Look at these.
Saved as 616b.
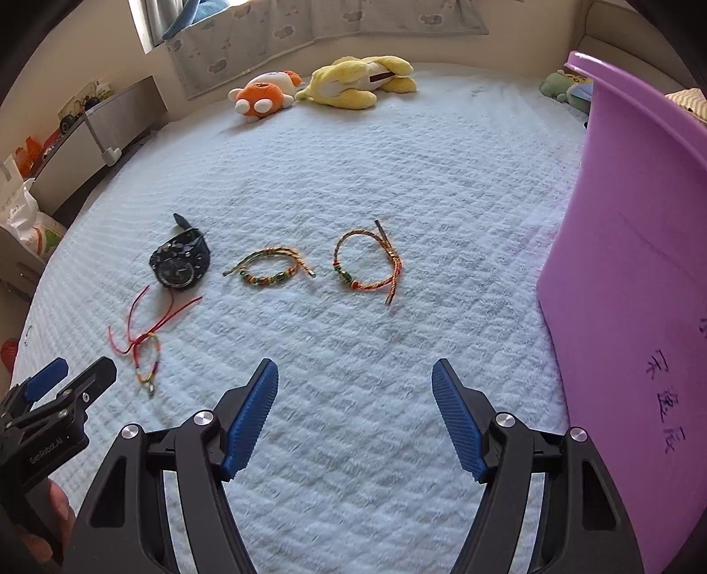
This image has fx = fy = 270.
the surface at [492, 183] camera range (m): 0.270
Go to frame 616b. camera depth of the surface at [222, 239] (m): 0.266
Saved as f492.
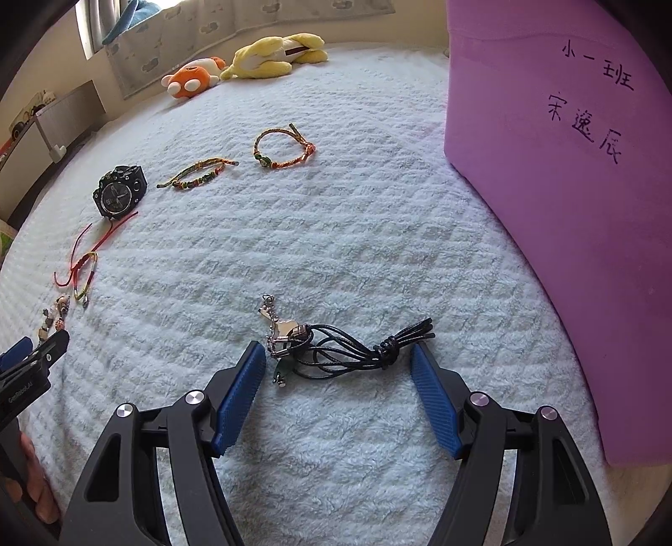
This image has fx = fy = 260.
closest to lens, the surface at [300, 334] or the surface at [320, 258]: surface at [300, 334]
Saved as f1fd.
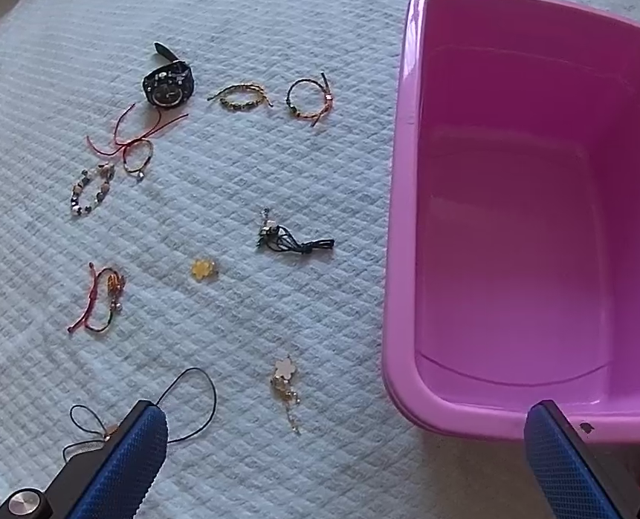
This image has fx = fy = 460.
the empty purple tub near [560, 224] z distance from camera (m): 0.437
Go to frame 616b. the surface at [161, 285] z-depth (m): 0.244
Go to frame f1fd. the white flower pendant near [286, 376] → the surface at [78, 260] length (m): 0.293
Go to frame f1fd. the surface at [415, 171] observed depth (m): 0.268
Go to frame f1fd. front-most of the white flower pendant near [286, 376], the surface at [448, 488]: surface at [448, 488]
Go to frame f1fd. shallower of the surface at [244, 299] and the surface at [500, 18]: surface at [500, 18]
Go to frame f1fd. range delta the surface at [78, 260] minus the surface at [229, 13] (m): -0.120
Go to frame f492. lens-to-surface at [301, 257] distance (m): 0.145
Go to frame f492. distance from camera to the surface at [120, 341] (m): 0.119
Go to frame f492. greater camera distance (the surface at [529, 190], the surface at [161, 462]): surface at [529, 190]
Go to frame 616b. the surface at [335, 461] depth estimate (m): 0.146
